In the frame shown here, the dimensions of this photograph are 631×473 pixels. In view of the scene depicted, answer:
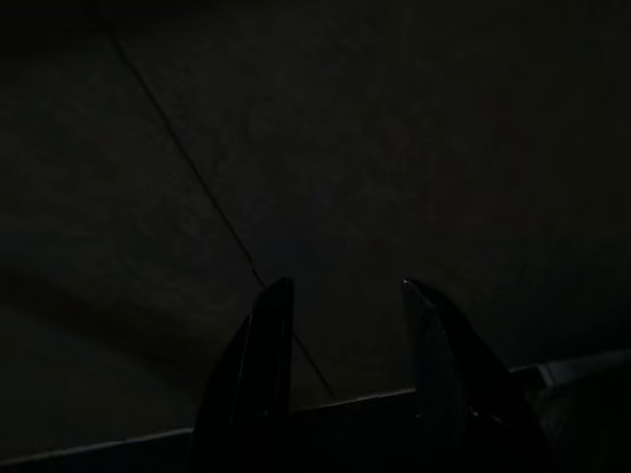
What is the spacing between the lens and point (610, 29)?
212 mm

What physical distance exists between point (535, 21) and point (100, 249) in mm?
334

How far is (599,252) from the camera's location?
386 mm

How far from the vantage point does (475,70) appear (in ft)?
0.73

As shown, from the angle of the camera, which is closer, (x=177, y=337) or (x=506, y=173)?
(x=506, y=173)

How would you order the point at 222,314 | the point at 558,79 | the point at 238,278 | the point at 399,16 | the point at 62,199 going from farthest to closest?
the point at 222,314 → the point at 238,278 → the point at 62,199 → the point at 558,79 → the point at 399,16

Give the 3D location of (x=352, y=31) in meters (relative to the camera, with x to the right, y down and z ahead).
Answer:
(0.018, -0.101, 0.201)

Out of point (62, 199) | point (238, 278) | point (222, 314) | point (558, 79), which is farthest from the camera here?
point (222, 314)

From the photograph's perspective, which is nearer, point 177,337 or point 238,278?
point 238,278

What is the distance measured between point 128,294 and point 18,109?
0.648 feet

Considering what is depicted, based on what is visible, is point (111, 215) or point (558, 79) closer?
point (558, 79)

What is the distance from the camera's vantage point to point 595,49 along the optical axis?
219mm

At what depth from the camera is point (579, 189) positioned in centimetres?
31.1

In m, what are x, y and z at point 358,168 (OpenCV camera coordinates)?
(0.029, -0.043, 0.275)

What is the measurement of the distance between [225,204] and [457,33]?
18.2cm

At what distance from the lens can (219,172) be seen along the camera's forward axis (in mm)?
267

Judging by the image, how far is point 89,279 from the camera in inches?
13.80

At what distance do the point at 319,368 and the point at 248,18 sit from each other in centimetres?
47.0

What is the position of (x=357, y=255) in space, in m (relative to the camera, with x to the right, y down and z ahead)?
(0.036, 0.021, 0.355)

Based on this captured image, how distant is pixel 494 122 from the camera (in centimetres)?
25.5

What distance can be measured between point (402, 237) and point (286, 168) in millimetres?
128

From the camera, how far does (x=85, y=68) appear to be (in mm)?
206

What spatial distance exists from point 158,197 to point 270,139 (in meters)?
0.10
